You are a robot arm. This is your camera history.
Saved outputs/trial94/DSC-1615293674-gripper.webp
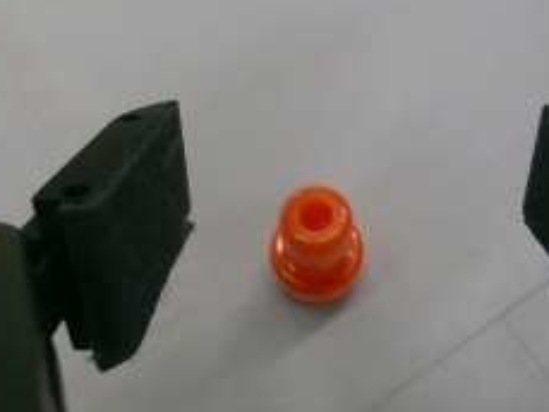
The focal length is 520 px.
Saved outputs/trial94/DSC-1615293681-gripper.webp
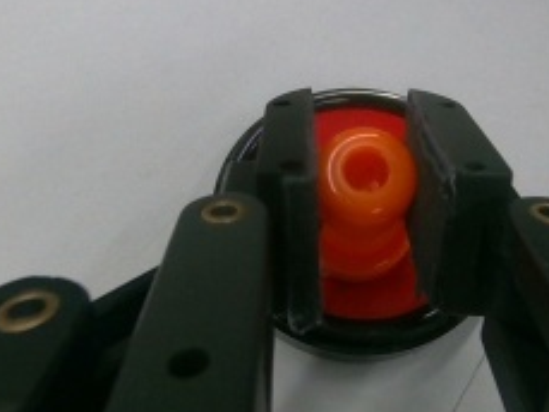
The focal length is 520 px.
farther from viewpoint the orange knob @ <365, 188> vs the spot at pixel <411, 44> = the spot at pixel <411, 44>
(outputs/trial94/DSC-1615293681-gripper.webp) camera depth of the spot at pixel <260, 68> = 15.6 centimeters
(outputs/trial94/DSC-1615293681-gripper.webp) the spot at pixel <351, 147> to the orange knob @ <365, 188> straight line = 0.8 centimeters
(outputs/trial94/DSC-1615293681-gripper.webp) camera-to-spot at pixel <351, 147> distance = 10.1 centimeters
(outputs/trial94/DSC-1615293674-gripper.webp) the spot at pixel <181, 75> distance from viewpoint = 18.7 centimeters
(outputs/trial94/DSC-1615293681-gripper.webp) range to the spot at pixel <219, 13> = 16.6 centimeters
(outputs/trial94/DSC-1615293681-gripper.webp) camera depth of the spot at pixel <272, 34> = 16.1 centimeters
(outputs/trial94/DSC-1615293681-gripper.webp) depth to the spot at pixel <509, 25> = 16.0 centimeters
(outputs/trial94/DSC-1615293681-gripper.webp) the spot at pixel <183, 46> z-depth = 16.1 centimeters
